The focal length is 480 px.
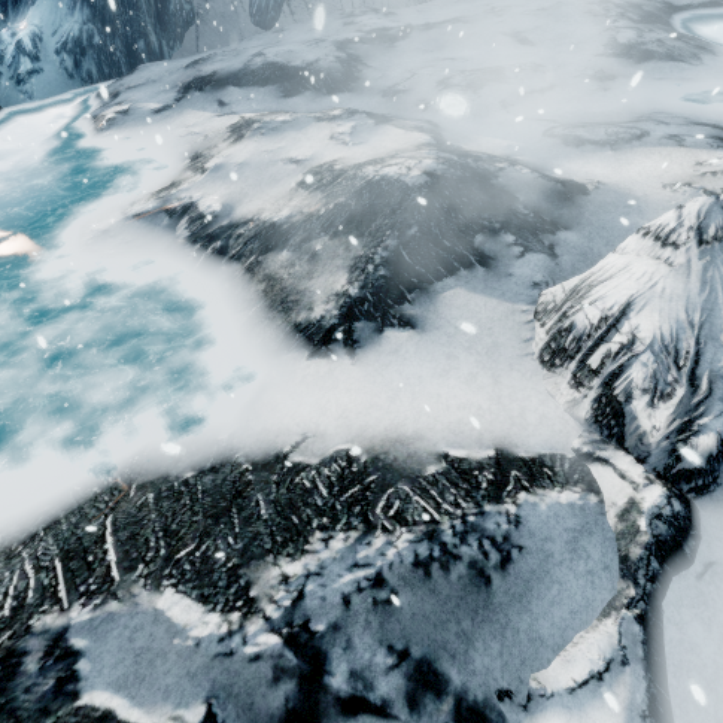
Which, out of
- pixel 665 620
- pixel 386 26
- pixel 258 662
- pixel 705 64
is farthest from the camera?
pixel 386 26

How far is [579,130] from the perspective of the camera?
838cm

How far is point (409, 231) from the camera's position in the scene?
575cm

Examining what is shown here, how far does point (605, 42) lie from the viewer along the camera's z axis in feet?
39.0

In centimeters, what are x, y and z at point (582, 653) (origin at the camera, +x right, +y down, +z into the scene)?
(128, 171, 277)

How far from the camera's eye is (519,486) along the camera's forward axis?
3.58 m

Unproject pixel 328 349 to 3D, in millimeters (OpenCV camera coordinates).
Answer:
(-352, -109, 4970)

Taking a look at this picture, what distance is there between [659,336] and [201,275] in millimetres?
5266

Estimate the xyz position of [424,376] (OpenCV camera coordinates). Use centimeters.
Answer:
(59, 16, 464)

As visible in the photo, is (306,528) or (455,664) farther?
(306,528)

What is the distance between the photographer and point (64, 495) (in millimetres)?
3969

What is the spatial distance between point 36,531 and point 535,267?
17.9ft

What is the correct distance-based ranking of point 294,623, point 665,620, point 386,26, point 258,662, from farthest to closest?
point 386,26 → point 665,620 → point 294,623 → point 258,662

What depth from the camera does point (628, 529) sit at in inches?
129

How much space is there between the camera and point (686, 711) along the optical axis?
105 inches

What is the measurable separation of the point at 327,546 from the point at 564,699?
1.57m

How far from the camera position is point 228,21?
16857 millimetres

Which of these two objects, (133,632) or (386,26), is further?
(386,26)

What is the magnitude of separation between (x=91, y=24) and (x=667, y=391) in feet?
62.6

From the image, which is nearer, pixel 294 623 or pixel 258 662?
pixel 258 662

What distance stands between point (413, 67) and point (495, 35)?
11.2ft

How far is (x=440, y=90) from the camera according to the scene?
1048 centimetres

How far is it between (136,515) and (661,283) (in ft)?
15.1
